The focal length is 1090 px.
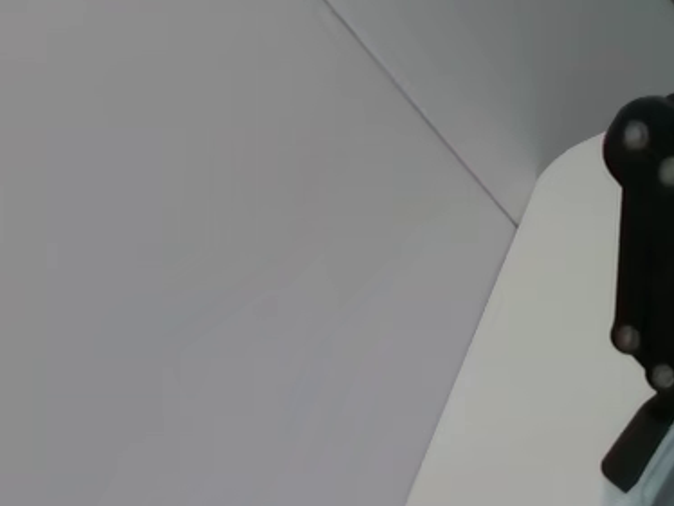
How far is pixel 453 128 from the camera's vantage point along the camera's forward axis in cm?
70.5

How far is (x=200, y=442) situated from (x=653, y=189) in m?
0.29

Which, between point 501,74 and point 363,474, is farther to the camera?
point 501,74

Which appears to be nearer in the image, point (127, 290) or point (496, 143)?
point (127, 290)

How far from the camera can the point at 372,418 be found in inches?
23.21

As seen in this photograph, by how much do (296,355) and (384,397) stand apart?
0.07 m

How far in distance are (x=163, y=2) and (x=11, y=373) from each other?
21.4 centimetres

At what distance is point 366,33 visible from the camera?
66.7 centimetres

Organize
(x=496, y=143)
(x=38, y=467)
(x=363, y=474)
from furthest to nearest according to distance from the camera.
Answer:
1. (x=496, y=143)
2. (x=363, y=474)
3. (x=38, y=467)

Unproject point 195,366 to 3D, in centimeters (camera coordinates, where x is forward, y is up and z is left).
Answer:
(51.4, -5.3, 6.5)

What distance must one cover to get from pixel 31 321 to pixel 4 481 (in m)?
0.07

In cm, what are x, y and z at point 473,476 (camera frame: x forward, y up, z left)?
(56.1, -11.4, -6.9)

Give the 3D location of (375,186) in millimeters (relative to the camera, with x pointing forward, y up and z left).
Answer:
(643, 39, -23)

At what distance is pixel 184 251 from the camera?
52.7 cm

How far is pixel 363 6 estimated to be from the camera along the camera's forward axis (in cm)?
67.0

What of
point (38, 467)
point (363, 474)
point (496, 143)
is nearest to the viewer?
point (38, 467)

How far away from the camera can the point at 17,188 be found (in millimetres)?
471

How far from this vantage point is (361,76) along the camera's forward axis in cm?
65.8

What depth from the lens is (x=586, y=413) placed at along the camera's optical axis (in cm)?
52.6

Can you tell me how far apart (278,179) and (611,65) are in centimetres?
42.4

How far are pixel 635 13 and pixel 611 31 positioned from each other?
62 mm

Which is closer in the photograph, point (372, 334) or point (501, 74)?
point (372, 334)

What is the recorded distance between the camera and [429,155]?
0.69 metres
